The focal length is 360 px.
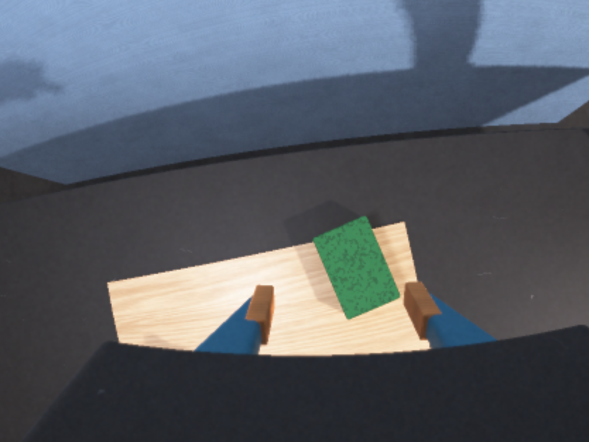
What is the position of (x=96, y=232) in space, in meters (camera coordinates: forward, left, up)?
(0.467, 0.290, -0.019)

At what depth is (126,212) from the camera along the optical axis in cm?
46.0

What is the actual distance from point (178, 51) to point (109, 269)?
13.69 inches

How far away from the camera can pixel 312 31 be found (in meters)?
0.485

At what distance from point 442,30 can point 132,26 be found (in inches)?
18.71

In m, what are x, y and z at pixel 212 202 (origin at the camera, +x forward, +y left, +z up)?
(0.438, 0.103, 0.023)

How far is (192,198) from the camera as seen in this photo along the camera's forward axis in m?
0.443

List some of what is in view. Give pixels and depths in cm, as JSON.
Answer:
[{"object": "sponge", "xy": [356, 267], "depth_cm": 37.5}]

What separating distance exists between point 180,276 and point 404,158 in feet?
1.031

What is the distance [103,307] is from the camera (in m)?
0.455

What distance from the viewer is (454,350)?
66 mm

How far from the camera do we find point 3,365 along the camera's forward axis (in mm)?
491

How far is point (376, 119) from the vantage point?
87.8 centimetres

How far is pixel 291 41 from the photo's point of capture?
50.9cm
